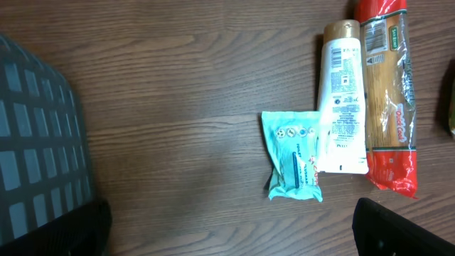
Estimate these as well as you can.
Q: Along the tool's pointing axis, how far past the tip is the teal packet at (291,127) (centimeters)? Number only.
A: 22.2
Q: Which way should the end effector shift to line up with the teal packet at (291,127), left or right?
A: right
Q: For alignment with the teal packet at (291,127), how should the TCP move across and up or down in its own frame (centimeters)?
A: right: 8.9, down: 7.0
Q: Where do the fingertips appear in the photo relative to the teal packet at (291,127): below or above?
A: below
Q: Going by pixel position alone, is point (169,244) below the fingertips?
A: yes
